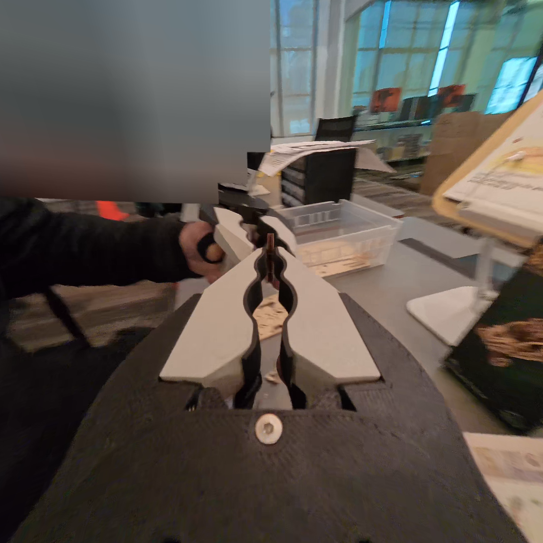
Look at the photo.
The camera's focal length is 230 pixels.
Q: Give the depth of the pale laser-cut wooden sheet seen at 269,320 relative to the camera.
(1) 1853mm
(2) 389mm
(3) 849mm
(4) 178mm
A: 2
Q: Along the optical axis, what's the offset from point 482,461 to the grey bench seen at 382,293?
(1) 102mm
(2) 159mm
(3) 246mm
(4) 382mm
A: 3
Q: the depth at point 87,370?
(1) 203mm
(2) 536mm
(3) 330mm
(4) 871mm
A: 3
